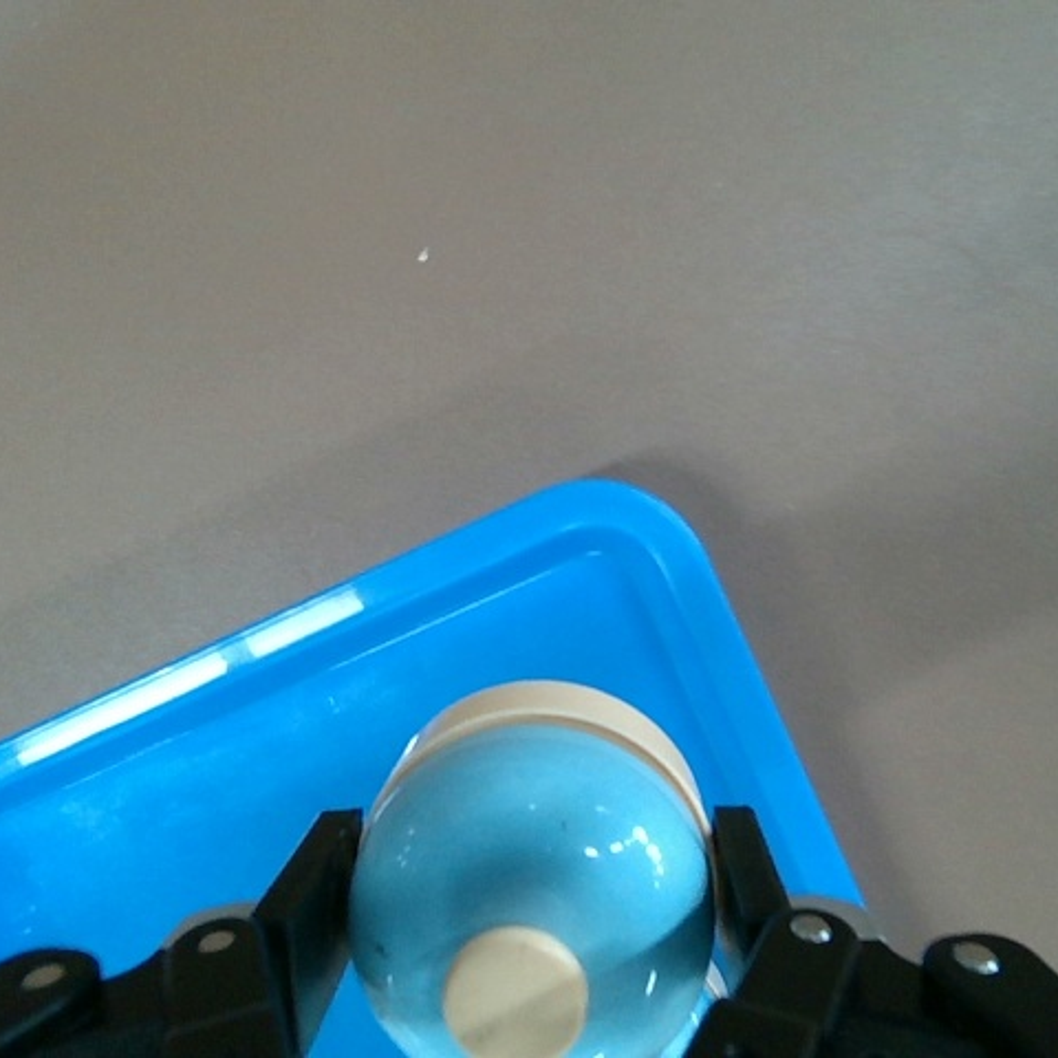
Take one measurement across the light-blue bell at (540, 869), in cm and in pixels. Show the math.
Actual span ≈ 5.6 cm
Opposite edges: (355, 869), (713, 869)
Span in pixels = 713 - 355 = 358 px
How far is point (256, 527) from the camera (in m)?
0.294
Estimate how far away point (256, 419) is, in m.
0.291
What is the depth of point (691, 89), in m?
0.269
